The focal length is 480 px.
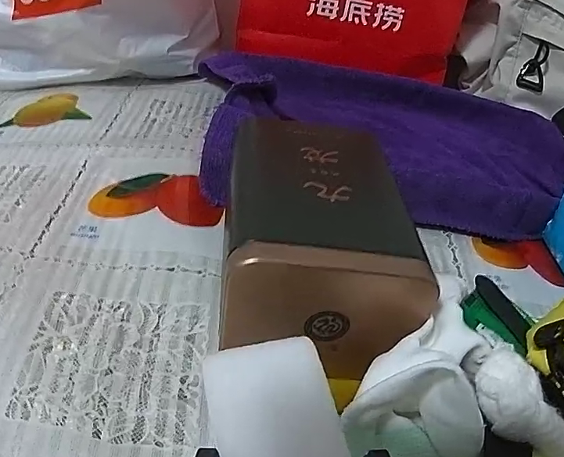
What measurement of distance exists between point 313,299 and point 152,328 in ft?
0.261

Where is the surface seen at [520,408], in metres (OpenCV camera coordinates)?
(0.090, 0.064, 0.155)

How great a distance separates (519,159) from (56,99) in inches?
17.20

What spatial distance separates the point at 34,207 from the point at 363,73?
327mm

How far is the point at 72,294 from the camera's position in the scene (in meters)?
0.215

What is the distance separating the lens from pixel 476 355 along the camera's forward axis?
0.173 m

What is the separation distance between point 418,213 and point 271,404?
0.219m

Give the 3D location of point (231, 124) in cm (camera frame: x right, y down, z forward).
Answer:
(-2.9, -6.1, 27.5)

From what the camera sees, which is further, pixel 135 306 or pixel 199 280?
pixel 199 280

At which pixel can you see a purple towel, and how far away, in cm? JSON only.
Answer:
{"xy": [410, 143], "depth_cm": 40.8}

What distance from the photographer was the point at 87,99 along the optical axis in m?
0.398

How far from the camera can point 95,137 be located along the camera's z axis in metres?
0.345

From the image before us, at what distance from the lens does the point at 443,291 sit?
0.198 metres

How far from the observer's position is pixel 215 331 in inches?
8.30

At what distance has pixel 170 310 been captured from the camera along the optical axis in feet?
0.713

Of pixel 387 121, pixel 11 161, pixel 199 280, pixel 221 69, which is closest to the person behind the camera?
pixel 199 280

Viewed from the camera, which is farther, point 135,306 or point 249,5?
point 249,5

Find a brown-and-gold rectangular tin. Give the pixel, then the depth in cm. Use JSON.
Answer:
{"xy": [324, 237], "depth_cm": 17.7}

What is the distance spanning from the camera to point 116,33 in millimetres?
389

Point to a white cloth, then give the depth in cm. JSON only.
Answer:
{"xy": [425, 377], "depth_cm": 15.7}
